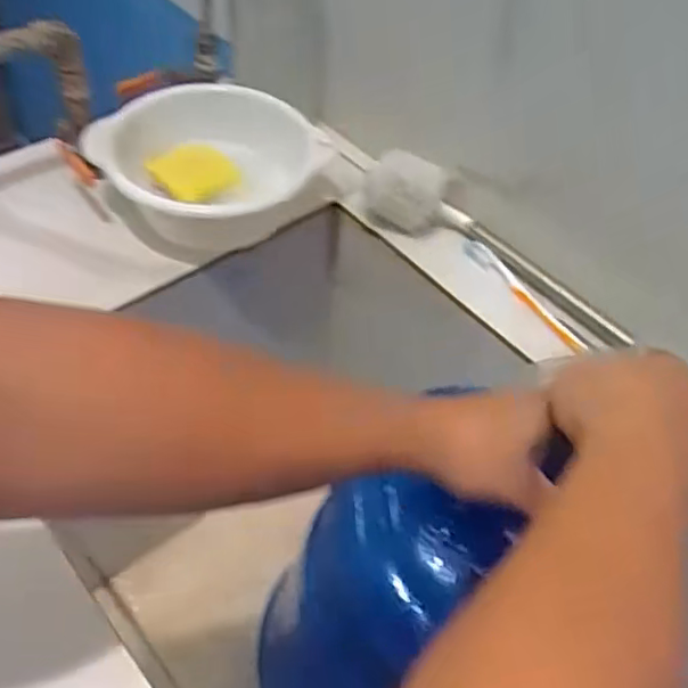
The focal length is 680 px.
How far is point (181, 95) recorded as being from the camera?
701 millimetres

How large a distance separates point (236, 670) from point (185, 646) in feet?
0.228

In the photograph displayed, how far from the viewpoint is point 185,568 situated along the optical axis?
2.825 feet

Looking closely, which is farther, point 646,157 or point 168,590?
point 168,590

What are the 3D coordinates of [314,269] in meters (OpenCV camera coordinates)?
(-0.032, -0.081, 0.733)

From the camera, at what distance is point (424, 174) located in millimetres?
686

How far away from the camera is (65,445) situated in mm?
285

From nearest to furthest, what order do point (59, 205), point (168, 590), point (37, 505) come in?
point (37, 505) < point (59, 205) < point (168, 590)

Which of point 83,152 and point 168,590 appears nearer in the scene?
point 83,152

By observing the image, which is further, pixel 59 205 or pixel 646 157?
pixel 59 205

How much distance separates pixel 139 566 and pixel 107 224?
43.4cm

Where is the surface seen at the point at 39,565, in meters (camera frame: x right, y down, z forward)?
(-0.216, 0.157, 0.480)

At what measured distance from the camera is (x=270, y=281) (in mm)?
733

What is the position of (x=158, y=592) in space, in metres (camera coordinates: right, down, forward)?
(-0.232, 0.312, 0.846)

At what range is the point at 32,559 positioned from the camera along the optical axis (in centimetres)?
48.0

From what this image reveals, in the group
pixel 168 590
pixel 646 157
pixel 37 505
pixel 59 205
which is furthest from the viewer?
pixel 168 590

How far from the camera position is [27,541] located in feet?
1.578

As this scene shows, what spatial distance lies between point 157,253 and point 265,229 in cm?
10.8

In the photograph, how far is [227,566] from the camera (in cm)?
86.9

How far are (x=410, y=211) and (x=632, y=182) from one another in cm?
21.6

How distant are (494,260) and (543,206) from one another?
0.073m

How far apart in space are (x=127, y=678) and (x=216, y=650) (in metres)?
0.441

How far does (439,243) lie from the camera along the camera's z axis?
710 millimetres
